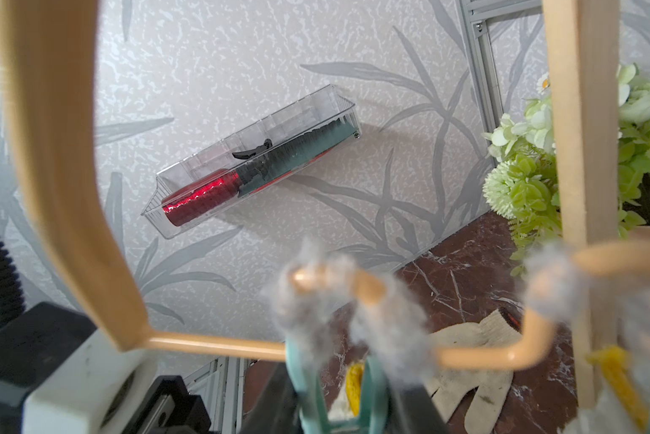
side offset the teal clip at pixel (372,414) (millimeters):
7 right
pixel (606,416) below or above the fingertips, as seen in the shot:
below
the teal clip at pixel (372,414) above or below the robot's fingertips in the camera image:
below
